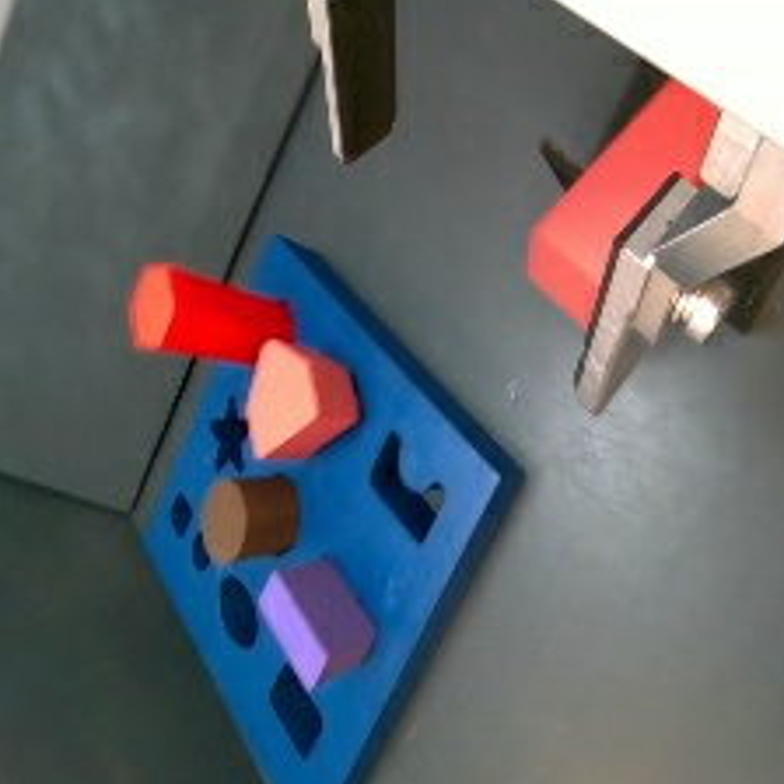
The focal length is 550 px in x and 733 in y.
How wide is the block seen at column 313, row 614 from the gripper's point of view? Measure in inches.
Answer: Around 2.0 inches, I'd say.
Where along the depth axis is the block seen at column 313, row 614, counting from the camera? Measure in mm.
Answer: Looks like 318 millimeters.
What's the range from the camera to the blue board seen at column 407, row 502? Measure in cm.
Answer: 37.5 centimeters or so.
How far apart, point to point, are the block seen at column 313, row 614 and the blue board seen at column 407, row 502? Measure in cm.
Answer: They're about 8.6 centimeters apart.
